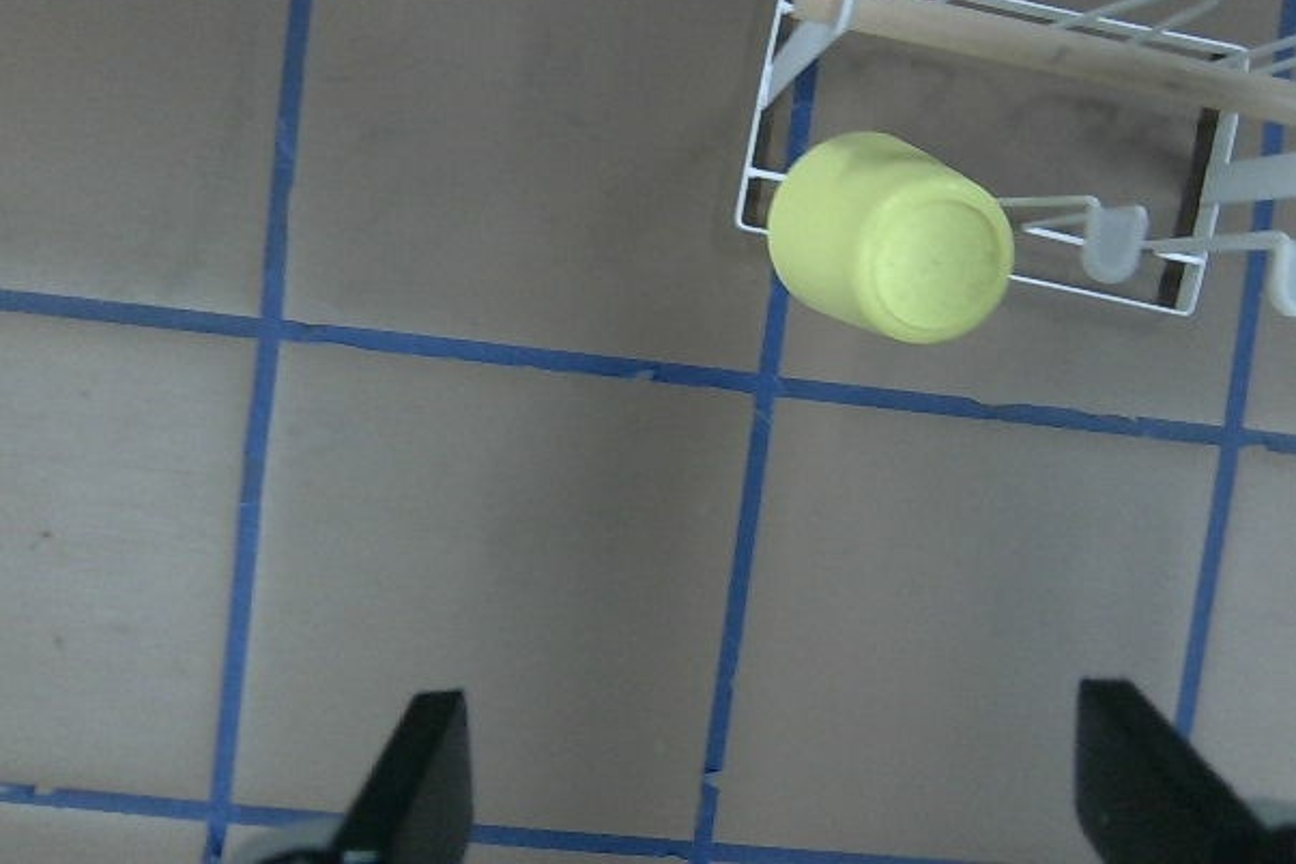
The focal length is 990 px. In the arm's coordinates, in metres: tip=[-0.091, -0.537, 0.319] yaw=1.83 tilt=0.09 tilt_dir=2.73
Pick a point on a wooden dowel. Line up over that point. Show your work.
Wooden dowel: at (899, 16)
Spot straight below the gripper: (683, 451)
Gap right in the image ~ 0.061 m
Gap up in the image ~ 0.156 m
Image right, in the arm's axes = (cos(yaw), sin(yaw)) = (cos(1.83), sin(1.83)) = (-0.256, 0.967)
Image up, in the arm's axes = (-sin(yaw), cos(yaw)) = (-0.967, -0.256)
Move = gap right * image right + gap up * image up = 0.061 * (-0.256, 0.967) + 0.156 * (-0.967, -0.256) = (-0.166, 0.019) m
New position = tip + move = (-0.091, -0.537) + (-0.166, 0.019) = (-0.257, -0.518) m
Distance to move = sqrt((-0.166)**2 + 0.019**2) = 0.167 m
Already lined up (within 0.02 m)? 0.167 >= 0.02, so no
